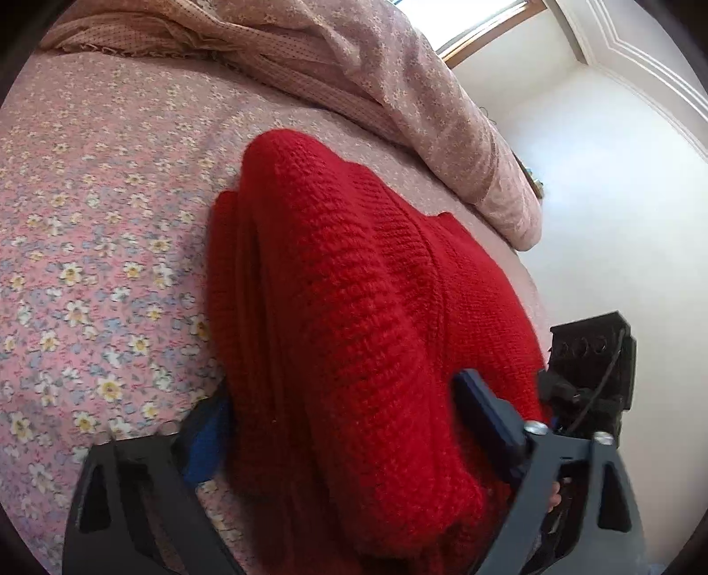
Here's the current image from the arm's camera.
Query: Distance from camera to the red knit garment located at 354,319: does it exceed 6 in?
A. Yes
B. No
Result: B
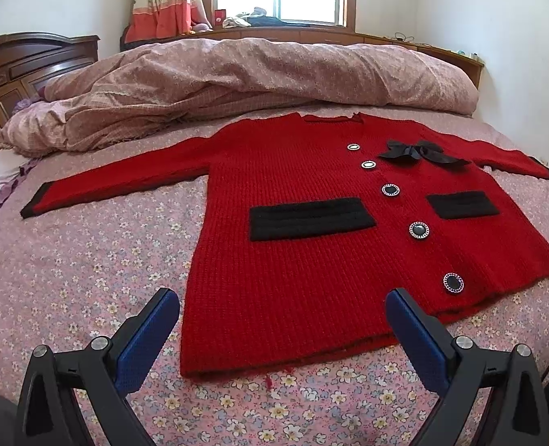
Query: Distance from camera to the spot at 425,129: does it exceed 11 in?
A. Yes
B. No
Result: A
